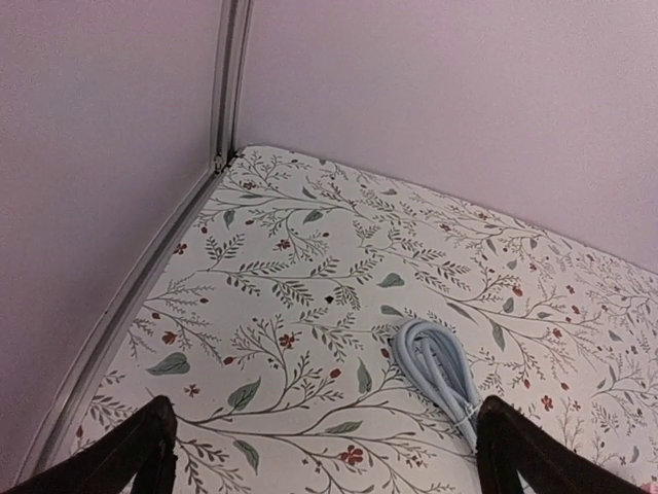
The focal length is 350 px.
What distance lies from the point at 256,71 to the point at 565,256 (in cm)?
55.1

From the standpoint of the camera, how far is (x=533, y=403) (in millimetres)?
275

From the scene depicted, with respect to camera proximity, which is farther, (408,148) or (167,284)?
(408,148)

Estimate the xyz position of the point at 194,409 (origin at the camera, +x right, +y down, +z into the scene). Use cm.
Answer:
(-9.4, 12.0, 22.0)

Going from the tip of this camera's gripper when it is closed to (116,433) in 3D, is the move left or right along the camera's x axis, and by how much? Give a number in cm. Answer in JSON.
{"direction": "left", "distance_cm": 5.2}

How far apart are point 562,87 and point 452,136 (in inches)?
7.13

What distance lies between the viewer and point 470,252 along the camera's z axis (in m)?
0.423

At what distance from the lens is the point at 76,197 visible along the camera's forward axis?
0.216 metres

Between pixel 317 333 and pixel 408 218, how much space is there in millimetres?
221

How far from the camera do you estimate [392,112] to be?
0.453 metres

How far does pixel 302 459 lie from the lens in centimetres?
21.2

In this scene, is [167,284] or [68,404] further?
[167,284]

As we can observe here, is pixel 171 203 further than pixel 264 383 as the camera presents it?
Yes

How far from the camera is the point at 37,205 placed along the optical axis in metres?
0.174

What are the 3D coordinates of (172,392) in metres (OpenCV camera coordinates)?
(-0.113, 0.110, 0.225)

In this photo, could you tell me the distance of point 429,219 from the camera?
456mm

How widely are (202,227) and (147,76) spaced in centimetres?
16.4

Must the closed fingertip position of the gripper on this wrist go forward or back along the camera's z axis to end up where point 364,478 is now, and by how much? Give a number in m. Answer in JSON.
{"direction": "forward", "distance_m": 0.116}

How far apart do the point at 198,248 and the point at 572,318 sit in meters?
0.460

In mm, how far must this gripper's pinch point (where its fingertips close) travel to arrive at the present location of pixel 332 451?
160

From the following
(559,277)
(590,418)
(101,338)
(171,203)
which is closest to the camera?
(101,338)

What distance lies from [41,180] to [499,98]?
0.506 metres

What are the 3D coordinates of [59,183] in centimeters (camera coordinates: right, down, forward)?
(-18.5, -4.1, 19.3)

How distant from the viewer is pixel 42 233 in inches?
7.29

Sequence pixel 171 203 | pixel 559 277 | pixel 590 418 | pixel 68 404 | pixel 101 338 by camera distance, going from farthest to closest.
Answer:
1. pixel 559 277
2. pixel 171 203
3. pixel 590 418
4. pixel 101 338
5. pixel 68 404

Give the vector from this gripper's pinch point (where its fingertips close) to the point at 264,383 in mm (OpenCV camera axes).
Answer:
(-47, 55, 157)

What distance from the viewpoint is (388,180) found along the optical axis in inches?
19.96
